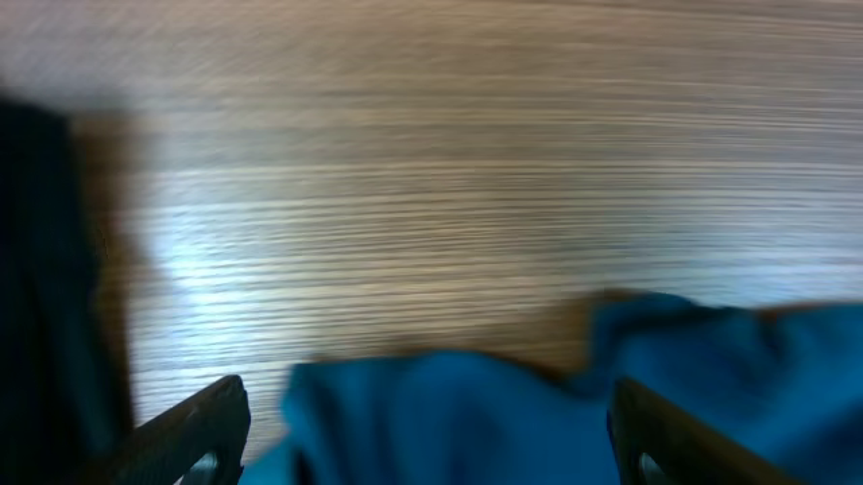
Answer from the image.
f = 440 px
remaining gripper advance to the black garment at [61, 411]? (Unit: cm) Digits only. 3.0
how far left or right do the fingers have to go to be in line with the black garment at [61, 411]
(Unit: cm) left: 11.8
